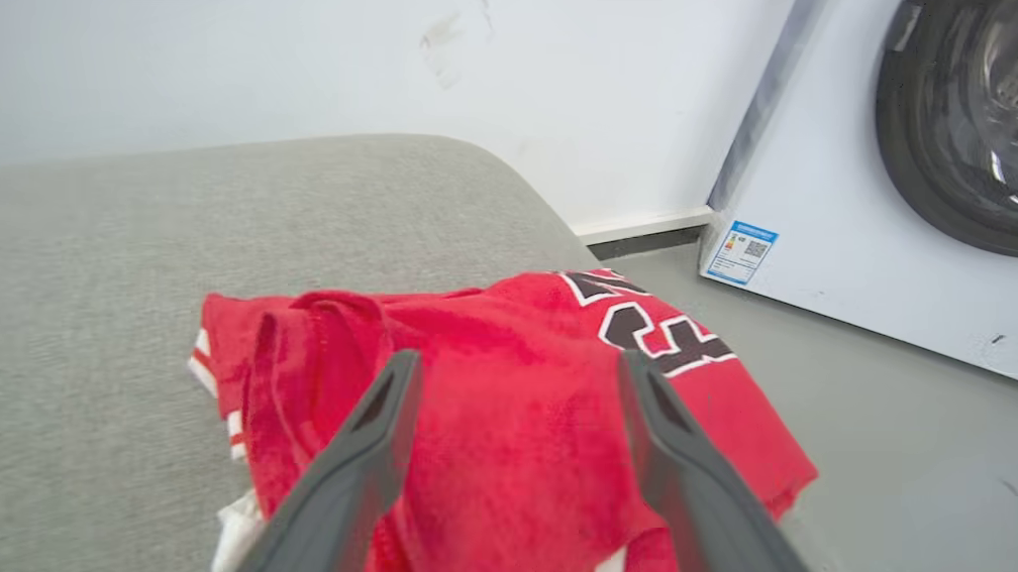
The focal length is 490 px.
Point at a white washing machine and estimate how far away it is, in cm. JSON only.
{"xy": [938, 194], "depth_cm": 64.9}
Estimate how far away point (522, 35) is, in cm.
55.5
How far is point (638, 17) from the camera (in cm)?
59.1
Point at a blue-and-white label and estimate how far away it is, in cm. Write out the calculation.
Position in the image: (749, 242)
Edges: (726, 280), (756, 227)
Size in the image = √((756 − 726)² + (280 − 227)²) = 61 px
Real size ≈ 9.9 cm
Depth = focal length × real size ÷ size in the image = 490 × 9.9 ÷ 61 = 79.5 cm
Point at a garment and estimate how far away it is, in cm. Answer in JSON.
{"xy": [520, 509], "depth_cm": 14.1}
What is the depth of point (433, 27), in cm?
51.4
